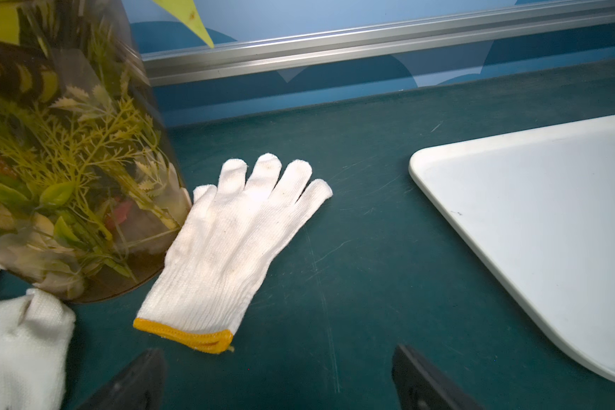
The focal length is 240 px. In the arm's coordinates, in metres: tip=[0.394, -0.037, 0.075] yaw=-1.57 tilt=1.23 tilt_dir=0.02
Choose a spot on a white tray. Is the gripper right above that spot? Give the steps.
White tray: pixel (526, 191)
Where the gripper would land: (286, 377)
Offset right in the picture ≈ 0.225 m
Offset up in the picture ≈ 0.131 m
Picture right, in the arm's axes = (cos(yaw), sin(yaw)) = (cos(-1.57), sin(-1.57)) = (0.001, -1.000)
Picture up, in the arm's axes = (-sin(yaw), cos(yaw)) = (1.000, 0.001)
Move = offset right · picture right + offset up · picture up = 0.225 · (0.001, -1.000) + 0.131 · (1.000, 0.001) = (0.131, -0.225) m
Target = tip + move = (0.394, -0.037) + (0.131, -0.225) = (0.525, -0.262) m
Length of the move = √(0.131² + (-0.225)²) = 0.260 m
Lined up (within 0.02 m)? 0.260 ≥ 0.02, so no
